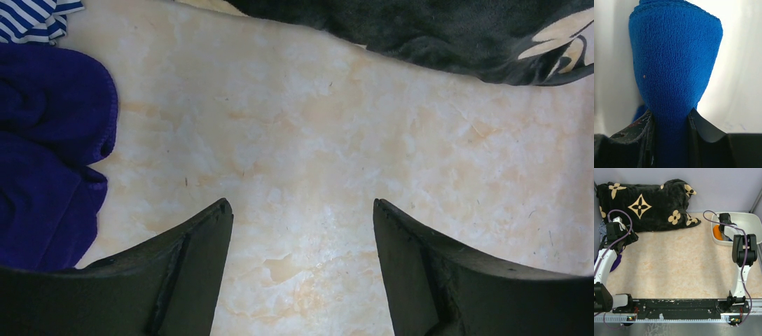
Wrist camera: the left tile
With respect to the fingers, the dark purple cloth at pixel 42,175 is located on the left.
With respect to the fingers, the blue-and-white striped cloth at pixel 32,17 is located on the left.
The distance from the camera to the dark purple cloth at pixel 42,175 is 0.230m.
Looking through the camera, the blue-and-white striped cloth at pixel 32,17 is about 0.223m away.
